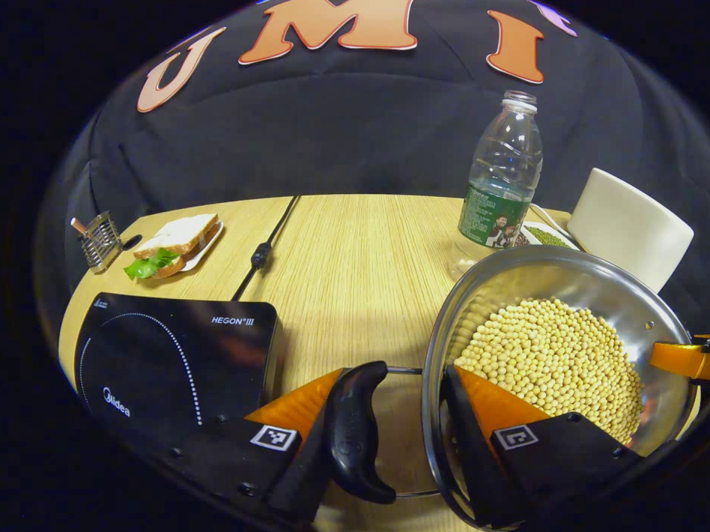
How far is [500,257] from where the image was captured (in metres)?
0.149

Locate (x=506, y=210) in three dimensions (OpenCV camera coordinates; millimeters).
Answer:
(123, -53, 163)

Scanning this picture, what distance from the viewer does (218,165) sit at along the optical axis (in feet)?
1.282

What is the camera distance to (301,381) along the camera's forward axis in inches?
5.97

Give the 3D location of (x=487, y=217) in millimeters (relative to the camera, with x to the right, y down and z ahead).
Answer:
(110, -48, 175)

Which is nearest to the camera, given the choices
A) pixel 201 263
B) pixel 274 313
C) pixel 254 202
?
pixel 274 313

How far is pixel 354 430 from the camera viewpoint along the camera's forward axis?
0.241 ft

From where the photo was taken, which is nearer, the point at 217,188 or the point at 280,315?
the point at 280,315

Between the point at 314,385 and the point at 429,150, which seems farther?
the point at 429,150

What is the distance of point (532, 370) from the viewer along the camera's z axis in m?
0.130

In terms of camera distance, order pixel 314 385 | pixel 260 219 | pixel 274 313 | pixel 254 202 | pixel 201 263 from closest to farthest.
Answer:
pixel 314 385
pixel 274 313
pixel 201 263
pixel 260 219
pixel 254 202

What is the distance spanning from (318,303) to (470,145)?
0.397m

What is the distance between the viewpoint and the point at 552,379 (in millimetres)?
117

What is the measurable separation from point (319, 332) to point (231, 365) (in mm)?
86

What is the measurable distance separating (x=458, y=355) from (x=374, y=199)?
33.5 cm

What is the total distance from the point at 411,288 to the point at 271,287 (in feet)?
0.464

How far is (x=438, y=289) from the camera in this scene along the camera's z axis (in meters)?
0.224

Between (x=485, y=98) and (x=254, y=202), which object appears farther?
(x=254, y=202)

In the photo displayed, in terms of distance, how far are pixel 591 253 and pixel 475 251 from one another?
0.857 feet

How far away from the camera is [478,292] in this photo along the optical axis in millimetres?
147

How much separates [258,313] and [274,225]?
221mm

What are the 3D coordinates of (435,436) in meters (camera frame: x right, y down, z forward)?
(0.030, 0.081, 0.071)

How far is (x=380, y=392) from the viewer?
0.145m
